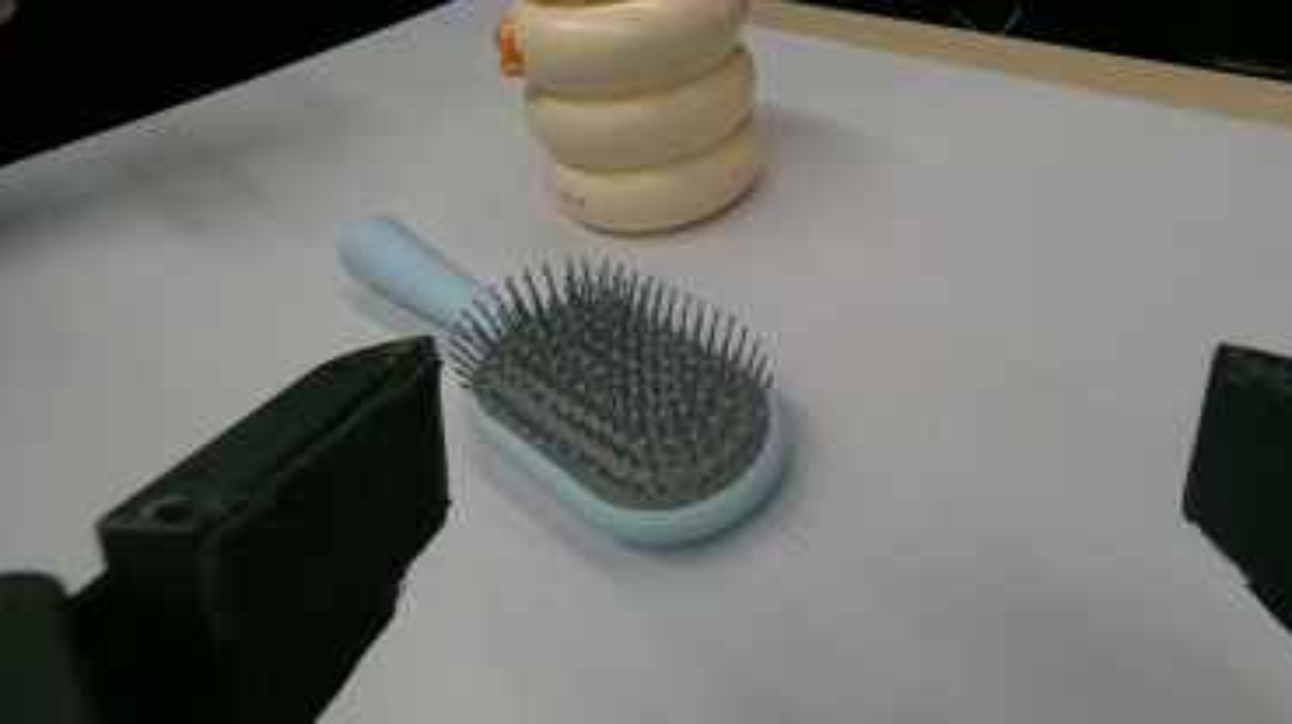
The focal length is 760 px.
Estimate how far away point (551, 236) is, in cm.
34.8
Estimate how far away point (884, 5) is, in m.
1.488
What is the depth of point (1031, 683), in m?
0.172
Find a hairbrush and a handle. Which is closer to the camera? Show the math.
Hairbrush: pixel (621, 400), depth ≈ 21.8 cm
Handle: pixel (390, 260), depth ≈ 30.3 cm
Depths: 21.8 < 30.3
Answer: hairbrush
